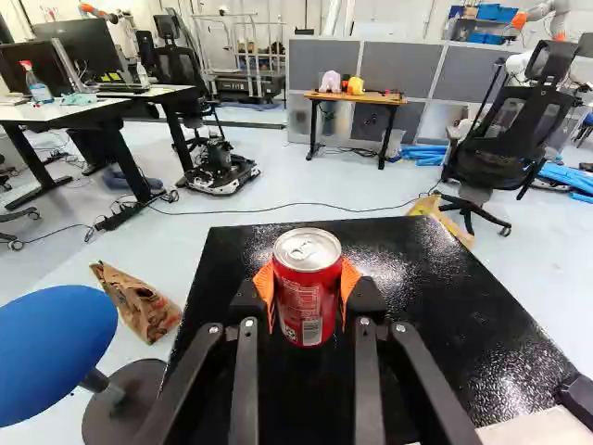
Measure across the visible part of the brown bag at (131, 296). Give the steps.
Real size ≈ 43.9 cm
Endpoints: (95, 262), (168, 331)
Size in pixels = √((168 - 95)² + (331 - 262)²) = 100 px
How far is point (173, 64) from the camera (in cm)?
192.3
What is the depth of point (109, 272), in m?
0.970
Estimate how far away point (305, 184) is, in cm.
224.3
